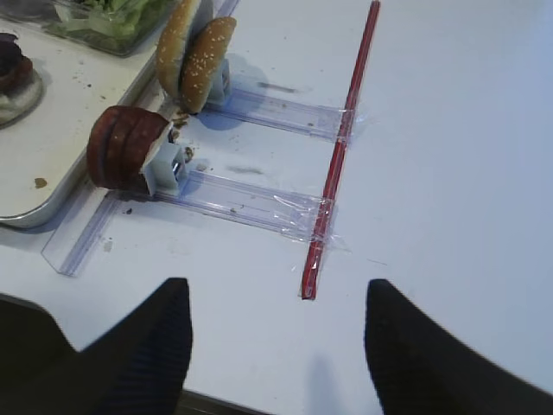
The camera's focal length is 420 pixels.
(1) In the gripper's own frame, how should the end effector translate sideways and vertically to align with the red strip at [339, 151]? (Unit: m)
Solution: The sideways and vertical offset from the gripper's axis to the red strip at [339, 151] is 0.054 m to the right and 0.031 m down.
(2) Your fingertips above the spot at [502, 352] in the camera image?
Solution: Yes.
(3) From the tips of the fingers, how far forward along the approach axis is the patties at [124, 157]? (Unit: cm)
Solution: I'd say 16.6 cm.
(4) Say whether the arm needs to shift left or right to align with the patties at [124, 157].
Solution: Left, I think.
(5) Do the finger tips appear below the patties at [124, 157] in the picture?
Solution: Yes.
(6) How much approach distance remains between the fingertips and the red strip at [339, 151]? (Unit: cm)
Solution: About 24.6 cm, forward only.
